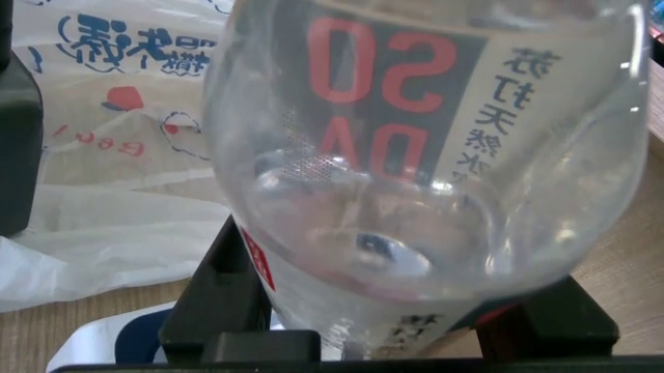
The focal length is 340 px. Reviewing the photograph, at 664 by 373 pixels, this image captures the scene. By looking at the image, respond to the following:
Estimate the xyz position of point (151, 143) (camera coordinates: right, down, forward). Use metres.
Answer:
(-0.145, -0.034, 0.273)

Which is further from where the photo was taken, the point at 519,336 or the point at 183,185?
the point at 183,185

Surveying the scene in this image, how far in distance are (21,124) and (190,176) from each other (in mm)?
150

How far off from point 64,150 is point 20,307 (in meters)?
0.116

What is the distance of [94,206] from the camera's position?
8.46 inches

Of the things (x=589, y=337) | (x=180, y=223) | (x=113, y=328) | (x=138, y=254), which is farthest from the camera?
(x=180, y=223)

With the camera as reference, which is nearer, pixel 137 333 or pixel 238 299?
pixel 238 299

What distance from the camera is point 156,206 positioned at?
238 mm

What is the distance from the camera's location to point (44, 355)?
0.513ft

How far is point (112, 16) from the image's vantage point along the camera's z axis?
0.214 m

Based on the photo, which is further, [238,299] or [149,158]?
[149,158]

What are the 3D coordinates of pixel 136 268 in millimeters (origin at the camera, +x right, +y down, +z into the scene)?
(-103, 45, 179)

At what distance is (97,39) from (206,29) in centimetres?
7.3

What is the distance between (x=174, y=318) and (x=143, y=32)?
0.775 ft

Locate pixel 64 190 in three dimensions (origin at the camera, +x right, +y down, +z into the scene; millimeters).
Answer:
(-168, 3, 211)

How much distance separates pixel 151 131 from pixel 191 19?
0.097 metres

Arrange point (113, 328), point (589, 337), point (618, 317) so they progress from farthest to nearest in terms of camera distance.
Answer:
point (618, 317), point (113, 328), point (589, 337)

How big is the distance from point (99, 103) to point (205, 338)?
26.8cm

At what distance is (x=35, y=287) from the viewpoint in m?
0.148

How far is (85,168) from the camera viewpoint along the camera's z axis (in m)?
0.230

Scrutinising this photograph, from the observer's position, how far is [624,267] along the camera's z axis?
311mm

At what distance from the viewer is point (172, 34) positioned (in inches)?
9.63

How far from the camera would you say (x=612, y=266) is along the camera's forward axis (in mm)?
315
